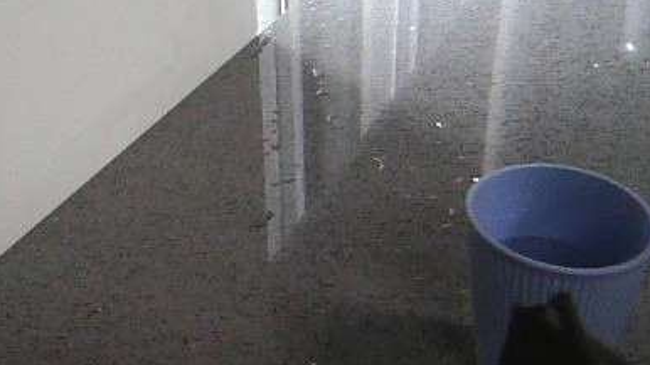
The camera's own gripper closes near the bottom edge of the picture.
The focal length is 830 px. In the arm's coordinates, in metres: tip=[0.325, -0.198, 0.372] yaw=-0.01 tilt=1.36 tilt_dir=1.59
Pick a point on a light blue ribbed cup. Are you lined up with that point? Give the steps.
Light blue ribbed cup: pixel (554, 229)
Going straight down, the gripper lands: below the image
Offset right in the image ≈ 0.154 m
Offset up in the image ≈ 0.248 m
Image right, in the arm's axes = (cos(yaw), sin(yaw)) = (cos(-0.01), sin(-0.01)) = (1.000, -0.010)
Image up, in the arm's axes = (-sin(yaw), cos(yaw)) = (0.010, 1.000)
Move = offset right × image right + offset up × image up = 0.154 × (1.000, -0.010) + 0.248 × (0.010, 1.000) = (0.156, 0.246) m
Goal = tip + move = (0.325, -0.198) + (0.156, 0.246) = (0.481, 0.048) m
Length of the move = √(0.156² + 0.246²) = 0.291 m
Lined up (within 0.02 m)? 0.291 ≥ 0.02, so no
